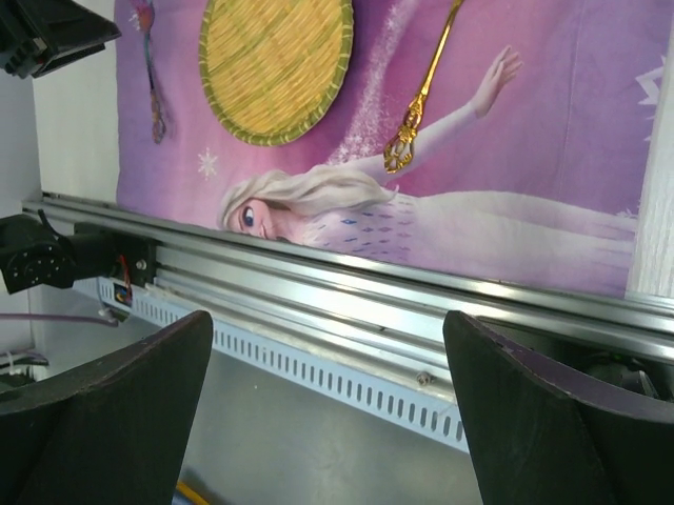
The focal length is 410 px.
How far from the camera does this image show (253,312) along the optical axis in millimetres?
455

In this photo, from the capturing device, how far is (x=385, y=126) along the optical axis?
0.340 metres

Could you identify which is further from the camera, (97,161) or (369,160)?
(97,161)

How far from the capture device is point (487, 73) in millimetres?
290

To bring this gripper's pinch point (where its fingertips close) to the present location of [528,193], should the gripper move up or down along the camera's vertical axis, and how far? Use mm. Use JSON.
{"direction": "up", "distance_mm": 64}

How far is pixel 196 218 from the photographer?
1.575 feet

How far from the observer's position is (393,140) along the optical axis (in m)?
0.338

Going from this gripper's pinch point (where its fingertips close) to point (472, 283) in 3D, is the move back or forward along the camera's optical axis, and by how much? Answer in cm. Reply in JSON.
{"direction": "forward", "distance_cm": 17.0}

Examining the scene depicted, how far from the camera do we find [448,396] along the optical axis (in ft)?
1.117

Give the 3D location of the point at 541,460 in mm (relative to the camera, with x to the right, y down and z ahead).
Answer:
(40, 40, 80)

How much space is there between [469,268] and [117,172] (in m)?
0.488

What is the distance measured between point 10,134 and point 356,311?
0.719 m

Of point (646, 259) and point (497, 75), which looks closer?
point (646, 259)

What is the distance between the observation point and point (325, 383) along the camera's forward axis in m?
0.411

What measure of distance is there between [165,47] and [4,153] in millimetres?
454

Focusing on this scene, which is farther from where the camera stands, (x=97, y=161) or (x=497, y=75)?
(x=97, y=161)

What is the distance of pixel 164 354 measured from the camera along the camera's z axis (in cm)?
10.5

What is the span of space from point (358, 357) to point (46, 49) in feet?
1.292

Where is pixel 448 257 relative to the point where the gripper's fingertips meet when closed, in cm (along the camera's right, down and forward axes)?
(9.1, -1.9, 17.5)

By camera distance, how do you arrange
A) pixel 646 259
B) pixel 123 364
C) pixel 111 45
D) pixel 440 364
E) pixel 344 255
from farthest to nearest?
pixel 111 45
pixel 344 255
pixel 440 364
pixel 646 259
pixel 123 364

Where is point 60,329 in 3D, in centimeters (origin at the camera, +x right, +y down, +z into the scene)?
(-49.6, 13.2, 73.3)

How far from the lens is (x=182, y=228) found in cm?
50.6

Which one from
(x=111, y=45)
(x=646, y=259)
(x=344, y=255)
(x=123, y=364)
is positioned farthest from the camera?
(x=111, y=45)

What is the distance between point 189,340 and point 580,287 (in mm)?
260

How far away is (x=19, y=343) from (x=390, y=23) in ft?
2.834

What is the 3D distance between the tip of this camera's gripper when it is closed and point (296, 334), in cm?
28.6

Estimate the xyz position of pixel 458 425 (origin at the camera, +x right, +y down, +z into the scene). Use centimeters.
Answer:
(10.1, 14.1, 34.1)
